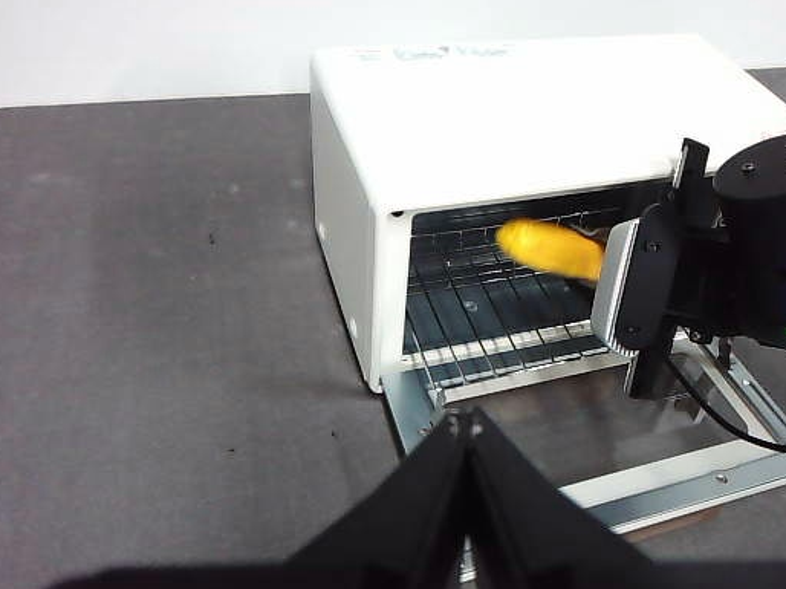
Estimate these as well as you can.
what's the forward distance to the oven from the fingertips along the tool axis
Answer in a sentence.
The axial distance from the jaws to the oven is 38.3cm.
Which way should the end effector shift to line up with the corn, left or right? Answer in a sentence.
Relative to the gripper, the corn is on the right.
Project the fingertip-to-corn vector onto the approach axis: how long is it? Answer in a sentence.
The axial distance from the jaws to the corn is 32.4cm.
